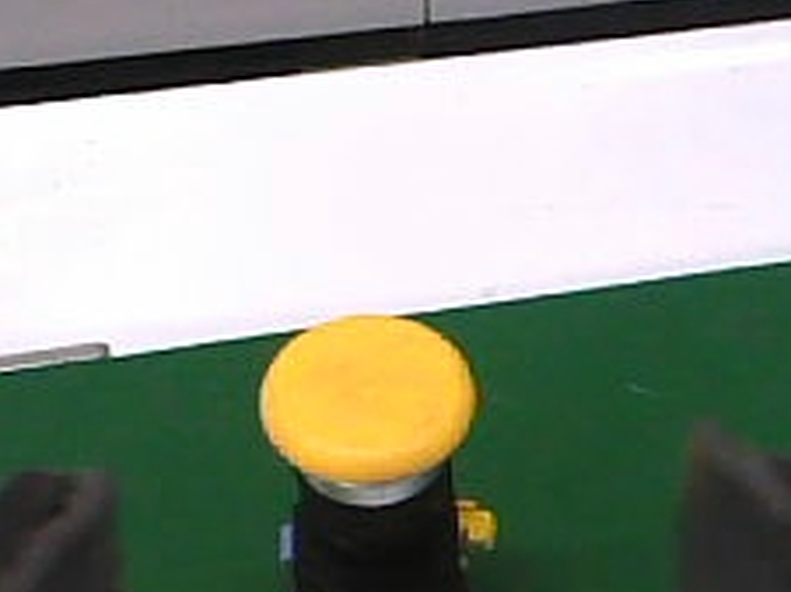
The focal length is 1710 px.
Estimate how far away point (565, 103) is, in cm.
58.3
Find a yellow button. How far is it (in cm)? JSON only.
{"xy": [372, 394], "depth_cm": 30.1}
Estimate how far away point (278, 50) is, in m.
0.607
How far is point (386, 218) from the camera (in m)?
0.545
